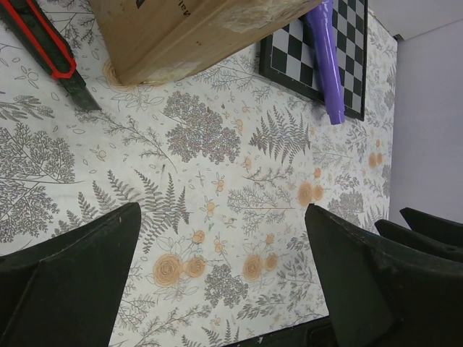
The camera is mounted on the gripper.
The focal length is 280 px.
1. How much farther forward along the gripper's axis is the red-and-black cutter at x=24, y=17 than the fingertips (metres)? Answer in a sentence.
Moving straight along its axis, the tool tip reaches the level of the red-and-black cutter at x=24, y=17 after 0.186 m.
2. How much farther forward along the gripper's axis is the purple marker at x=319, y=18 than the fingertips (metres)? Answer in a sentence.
Moving straight along its axis, the tool tip reaches the level of the purple marker at x=319, y=18 after 0.416 m.
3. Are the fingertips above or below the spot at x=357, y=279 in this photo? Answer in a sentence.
In the photo, the fingertips are above the spot at x=357, y=279.
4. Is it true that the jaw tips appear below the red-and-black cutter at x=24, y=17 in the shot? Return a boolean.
True.
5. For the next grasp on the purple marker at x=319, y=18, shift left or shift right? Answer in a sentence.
The purple marker at x=319, y=18 is positioned to the gripper's right.
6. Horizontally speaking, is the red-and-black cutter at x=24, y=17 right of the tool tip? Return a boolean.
False
